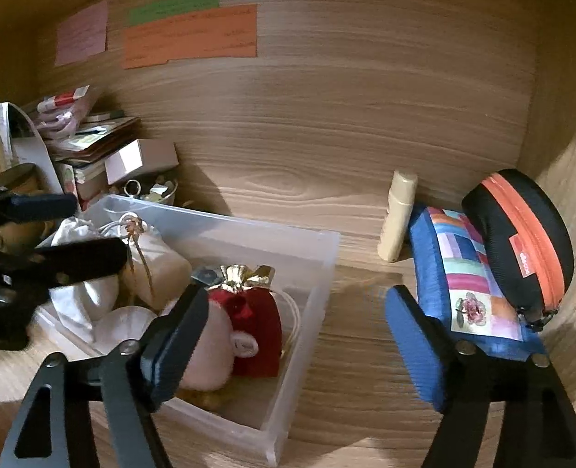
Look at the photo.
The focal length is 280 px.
Next: the orange zip @ (526, 234) or the spot @ (139, 160), which is closer to the camera?

the orange zip

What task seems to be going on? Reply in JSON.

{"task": "picking up or sorting items"}

At what distance from the camera does the blue patchwork pencil case @ (466, 275) appear, in mm? Roughly is fine.

approx. 193 mm

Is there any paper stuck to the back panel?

Yes, coloured pieces of paper are stuck to it.

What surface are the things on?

They are on a wood-grain surface.

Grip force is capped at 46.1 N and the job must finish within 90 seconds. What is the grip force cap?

The grip force cap is 46.1 N.

